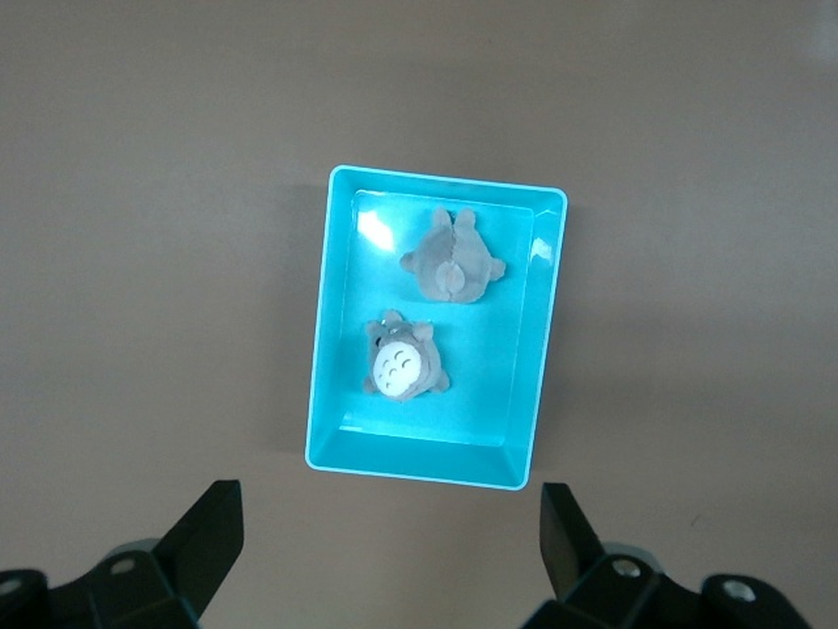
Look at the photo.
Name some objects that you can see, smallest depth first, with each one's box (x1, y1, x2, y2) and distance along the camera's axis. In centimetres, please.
1. gray plush toy: [401, 208, 505, 303]; 52.6 cm
2. gray plush toy: [363, 311, 449, 402]; 55.9 cm
3. blue plastic tray: [306, 166, 567, 489]; 64.3 cm

